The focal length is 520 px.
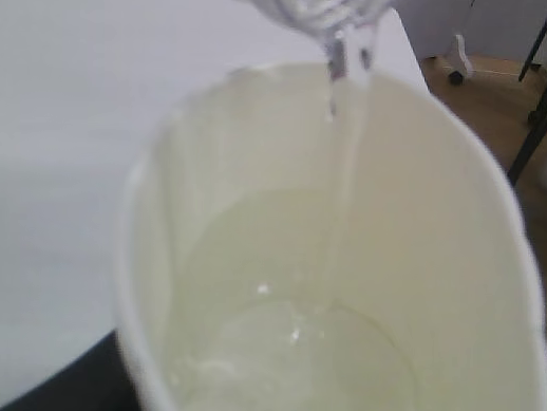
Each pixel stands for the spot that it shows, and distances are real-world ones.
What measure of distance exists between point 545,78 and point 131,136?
200.4cm

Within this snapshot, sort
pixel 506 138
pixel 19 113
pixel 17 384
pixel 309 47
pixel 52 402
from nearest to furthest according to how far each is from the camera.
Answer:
1. pixel 52 402
2. pixel 17 384
3. pixel 19 113
4. pixel 309 47
5. pixel 506 138

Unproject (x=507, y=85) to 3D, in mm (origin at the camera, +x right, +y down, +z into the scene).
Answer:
(850, -437, 1853)

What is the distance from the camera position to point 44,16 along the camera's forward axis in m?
0.405

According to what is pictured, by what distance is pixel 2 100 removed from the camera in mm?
324

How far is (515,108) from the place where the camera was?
1.745 metres

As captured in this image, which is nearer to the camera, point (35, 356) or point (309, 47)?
point (35, 356)

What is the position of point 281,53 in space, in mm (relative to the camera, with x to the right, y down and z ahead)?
(6, -122, 410)

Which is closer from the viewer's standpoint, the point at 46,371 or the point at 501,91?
the point at 46,371

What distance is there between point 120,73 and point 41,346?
0.209m

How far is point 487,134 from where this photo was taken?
1.614 m

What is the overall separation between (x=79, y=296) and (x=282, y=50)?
10.31 inches

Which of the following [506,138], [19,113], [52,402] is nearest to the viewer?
[52,402]

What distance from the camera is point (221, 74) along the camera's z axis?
37.5cm

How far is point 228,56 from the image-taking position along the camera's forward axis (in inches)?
15.56

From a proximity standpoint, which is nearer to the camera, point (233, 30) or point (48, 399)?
point (48, 399)

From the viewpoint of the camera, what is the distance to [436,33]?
1831 millimetres

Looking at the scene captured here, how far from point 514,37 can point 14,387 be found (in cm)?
202.8

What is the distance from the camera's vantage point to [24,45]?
14.60 inches

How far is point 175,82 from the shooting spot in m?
0.360

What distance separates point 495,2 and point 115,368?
6.509 feet

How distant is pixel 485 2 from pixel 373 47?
62.10 inches

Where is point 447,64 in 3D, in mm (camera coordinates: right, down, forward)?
(652, -528, 1915)
